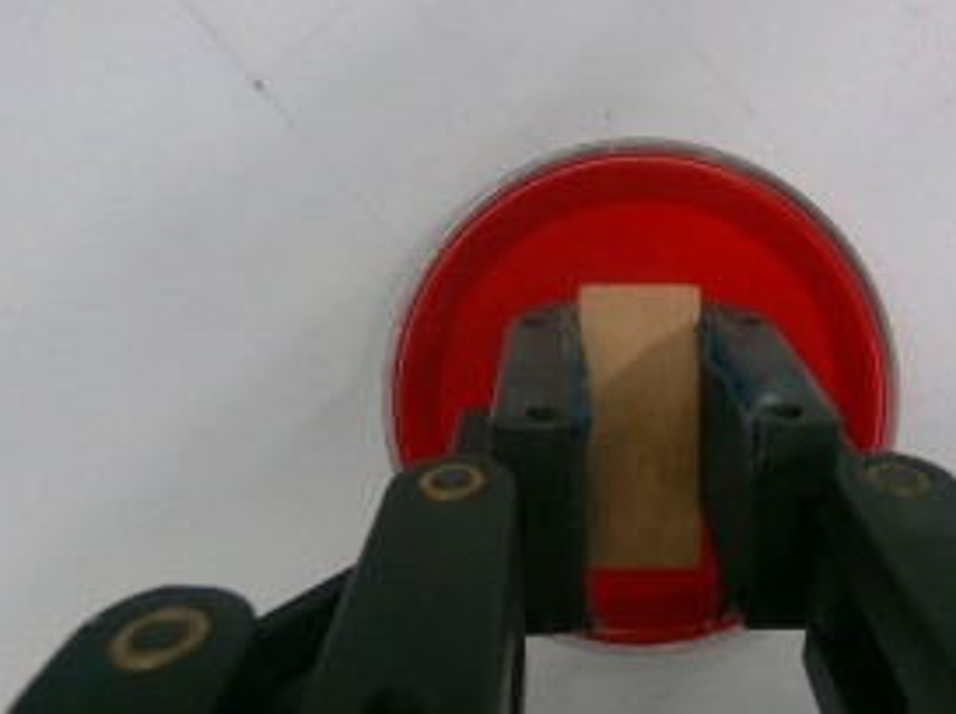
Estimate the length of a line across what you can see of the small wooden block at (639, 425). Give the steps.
Actual size ≈ 3.9 cm
Endpoints: (639, 285), (639, 572)
Size in pixels = 572 - 285 = 287 px
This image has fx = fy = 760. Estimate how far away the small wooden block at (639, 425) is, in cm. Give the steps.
Depth = focal length × actual size / size in pixels = 760 × 3.9 / 287 = 10.3 cm
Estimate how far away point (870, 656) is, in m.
0.075
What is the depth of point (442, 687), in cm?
5.3
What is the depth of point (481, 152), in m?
0.132
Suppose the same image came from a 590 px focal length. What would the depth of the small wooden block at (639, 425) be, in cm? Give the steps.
Depth = focal length × actual size / size in pixels = 590 × 3.9 / 287 = 8.0 cm
